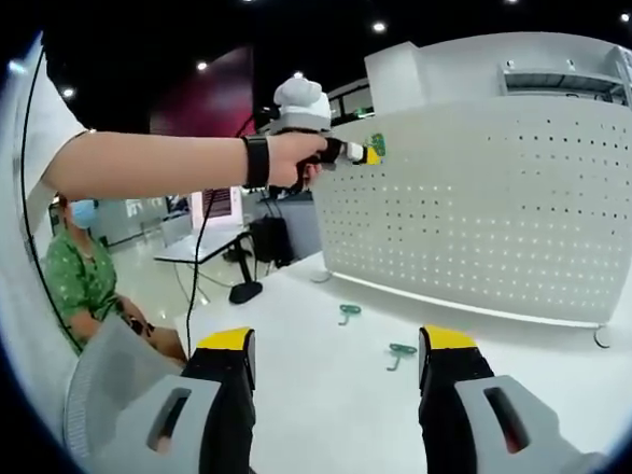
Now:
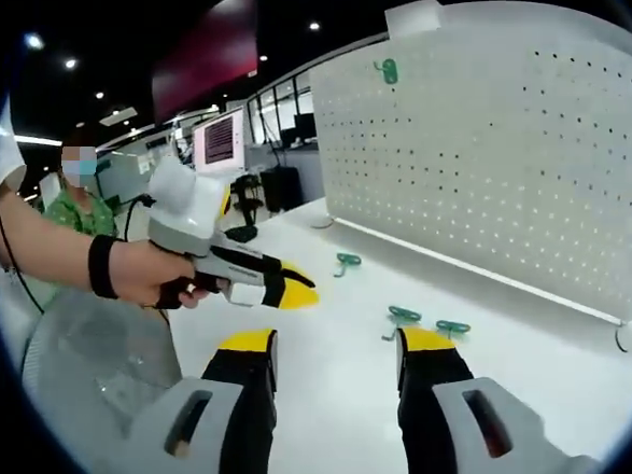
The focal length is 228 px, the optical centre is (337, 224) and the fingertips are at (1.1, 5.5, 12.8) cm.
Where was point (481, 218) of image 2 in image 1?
[474, 253]
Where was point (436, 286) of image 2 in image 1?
[430, 323]
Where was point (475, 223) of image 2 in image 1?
[465, 260]
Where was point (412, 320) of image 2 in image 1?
[410, 353]
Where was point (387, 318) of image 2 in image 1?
[388, 353]
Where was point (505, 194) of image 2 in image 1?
[493, 230]
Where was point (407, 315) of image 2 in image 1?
[405, 349]
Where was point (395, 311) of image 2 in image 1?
[395, 348]
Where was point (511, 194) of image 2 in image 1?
[498, 229]
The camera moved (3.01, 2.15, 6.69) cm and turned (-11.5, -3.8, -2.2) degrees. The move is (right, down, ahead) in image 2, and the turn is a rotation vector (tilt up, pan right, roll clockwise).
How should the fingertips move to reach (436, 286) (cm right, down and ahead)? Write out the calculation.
Match in image 1: (430, 323)
Lens distortion: too large to triangulate
Depth: about 31.0 cm
Right of the camera: about 14.8 cm
Down from the camera: about 9.2 cm
From the fingertips = (right, down, depth) - fingertips = (14.8, 9.2, 31.0) - (1.1, 5.5, 12.8) = (13.7, 3.7, 18.2) cm
Is that point where the fingertips would close? no
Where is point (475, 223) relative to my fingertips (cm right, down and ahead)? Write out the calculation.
Match in image 1: (465, 260)
Lens distortion: too large to triangulate
Depth: about 29.6 cm
Right of the camera: about 20.6 cm
Down from the camera: about -0.2 cm
From the fingertips = (right, down, depth) - fingertips = (20.6, -0.2, 29.6) - (1.1, 5.5, 12.8) = (19.5, -5.7, 16.8) cm
Is that point where the fingertips would close? no
